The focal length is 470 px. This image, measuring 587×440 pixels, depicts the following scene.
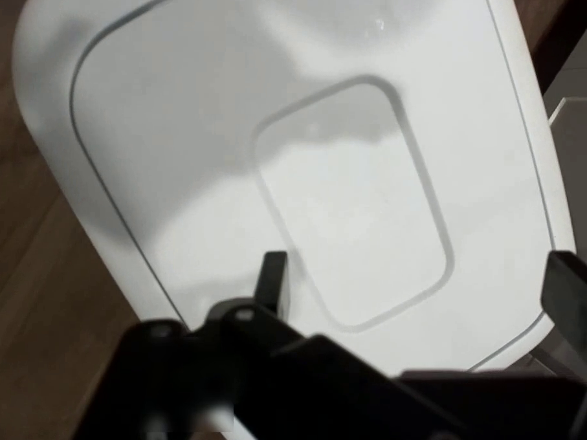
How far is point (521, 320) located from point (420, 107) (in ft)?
0.632

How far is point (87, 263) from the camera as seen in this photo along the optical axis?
0.861 metres

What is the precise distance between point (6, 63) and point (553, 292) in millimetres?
860

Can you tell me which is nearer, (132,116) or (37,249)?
(132,116)

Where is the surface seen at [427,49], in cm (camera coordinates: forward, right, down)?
(29.2, 8.4, -10.7)

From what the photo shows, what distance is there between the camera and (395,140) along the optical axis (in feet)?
0.995

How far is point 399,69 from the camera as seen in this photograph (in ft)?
0.957

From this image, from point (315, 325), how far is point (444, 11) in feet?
0.728

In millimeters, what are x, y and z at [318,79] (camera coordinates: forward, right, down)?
(285, 15, -84)

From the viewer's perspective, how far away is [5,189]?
81.4 cm

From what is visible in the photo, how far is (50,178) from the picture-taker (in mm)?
822

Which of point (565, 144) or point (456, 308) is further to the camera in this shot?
point (565, 144)

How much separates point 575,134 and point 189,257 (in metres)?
0.652

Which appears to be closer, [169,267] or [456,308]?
[169,267]

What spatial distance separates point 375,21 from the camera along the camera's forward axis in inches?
11.11

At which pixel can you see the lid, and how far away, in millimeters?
(354, 216), 313 millimeters

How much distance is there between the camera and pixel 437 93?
0.985 ft

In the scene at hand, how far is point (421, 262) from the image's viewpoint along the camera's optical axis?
1.088 feet
